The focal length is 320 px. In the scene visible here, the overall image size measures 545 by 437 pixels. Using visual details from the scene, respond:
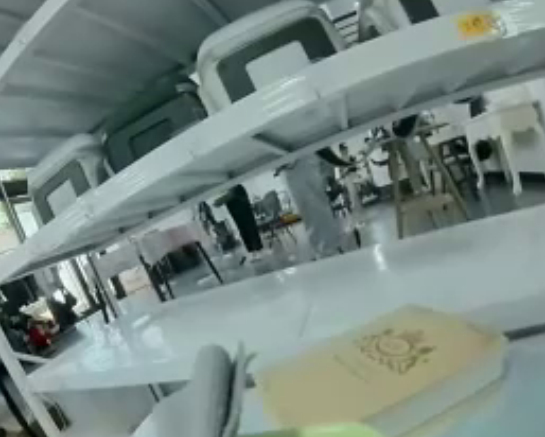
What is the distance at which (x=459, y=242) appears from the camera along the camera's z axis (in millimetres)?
799

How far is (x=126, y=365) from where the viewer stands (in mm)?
656

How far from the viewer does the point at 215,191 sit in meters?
1.158

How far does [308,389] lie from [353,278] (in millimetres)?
525

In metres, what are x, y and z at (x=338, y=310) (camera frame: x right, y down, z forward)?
(0.132, 0.174, 0.605)

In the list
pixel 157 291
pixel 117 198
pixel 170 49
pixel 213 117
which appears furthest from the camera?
pixel 157 291

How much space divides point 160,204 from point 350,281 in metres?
0.686

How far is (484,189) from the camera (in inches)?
136.65

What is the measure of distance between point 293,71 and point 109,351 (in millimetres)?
891

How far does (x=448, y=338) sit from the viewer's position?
287 millimetres

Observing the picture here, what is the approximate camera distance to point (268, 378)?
0.320 m

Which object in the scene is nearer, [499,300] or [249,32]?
[499,300]

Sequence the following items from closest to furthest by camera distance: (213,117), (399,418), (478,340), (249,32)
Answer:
(399,418) < (478,340) < (213,117) < (249,32)

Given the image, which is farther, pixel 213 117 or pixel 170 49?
pixel 170 49

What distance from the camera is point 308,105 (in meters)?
0.472

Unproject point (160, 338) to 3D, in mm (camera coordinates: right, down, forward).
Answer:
(-310, 327, 800)

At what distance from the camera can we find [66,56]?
0.726 metres

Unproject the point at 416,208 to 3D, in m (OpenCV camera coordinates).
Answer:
(0.926, -0.087, 2.077)

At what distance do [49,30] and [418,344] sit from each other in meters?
0.866

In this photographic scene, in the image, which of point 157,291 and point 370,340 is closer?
point 370,340

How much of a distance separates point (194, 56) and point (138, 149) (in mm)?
518

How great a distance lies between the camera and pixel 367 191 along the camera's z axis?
16.903 ft

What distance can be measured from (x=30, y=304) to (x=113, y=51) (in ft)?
13.765
